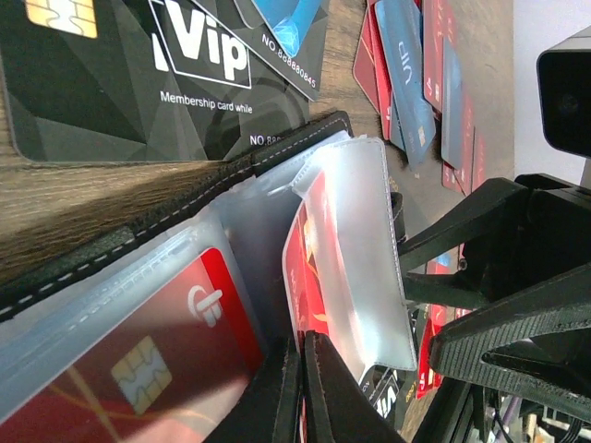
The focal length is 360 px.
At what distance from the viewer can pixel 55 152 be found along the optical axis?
0.206ft

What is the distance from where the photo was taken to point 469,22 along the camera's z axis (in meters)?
0.318

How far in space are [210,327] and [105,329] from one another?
0.026m

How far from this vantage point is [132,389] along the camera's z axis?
0.230 feet

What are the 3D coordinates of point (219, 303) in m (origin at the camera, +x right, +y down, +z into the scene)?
(-0.020, 0.019, 0.089)

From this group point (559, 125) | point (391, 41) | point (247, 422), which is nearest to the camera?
point (247, 422)

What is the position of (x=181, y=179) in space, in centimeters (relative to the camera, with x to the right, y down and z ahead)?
(-2.7, -1.1, 8.4)

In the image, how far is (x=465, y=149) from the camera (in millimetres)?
310

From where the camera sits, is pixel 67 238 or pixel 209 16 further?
pixel 209 16

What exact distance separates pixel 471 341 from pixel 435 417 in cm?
21.3

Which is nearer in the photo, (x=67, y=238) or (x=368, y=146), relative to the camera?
(x=67, y=238)

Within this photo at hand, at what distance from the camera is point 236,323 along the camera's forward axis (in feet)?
0.311

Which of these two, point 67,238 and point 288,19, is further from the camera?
point 288,19

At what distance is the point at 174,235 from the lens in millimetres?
79

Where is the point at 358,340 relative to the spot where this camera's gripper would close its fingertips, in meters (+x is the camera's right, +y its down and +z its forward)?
(0.025, 0.014, 0.057)

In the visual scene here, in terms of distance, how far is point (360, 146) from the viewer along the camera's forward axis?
114mm

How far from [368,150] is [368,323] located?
74 millimetres

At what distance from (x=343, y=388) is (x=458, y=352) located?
64mm

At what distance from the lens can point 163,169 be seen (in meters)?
0.081

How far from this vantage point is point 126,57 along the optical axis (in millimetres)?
72

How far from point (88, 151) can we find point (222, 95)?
0.038 m

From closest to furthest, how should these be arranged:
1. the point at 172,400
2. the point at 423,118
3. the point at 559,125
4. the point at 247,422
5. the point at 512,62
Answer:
1. the point at 247,422
2. the point at 172,400
3. the point at 559,125
4. the point at 423,118
5. the point at 512,62

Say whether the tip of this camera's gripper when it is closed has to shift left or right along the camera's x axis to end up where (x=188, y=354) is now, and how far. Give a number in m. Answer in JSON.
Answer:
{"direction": "left", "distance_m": 0.026}

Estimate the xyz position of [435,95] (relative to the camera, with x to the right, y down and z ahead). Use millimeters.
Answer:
(87, -82, 229)

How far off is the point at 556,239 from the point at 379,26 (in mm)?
121

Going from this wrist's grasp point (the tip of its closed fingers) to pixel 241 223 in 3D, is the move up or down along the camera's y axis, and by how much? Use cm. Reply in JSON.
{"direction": "up", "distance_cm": 3.5}

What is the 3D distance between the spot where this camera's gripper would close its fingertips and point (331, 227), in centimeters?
4.7
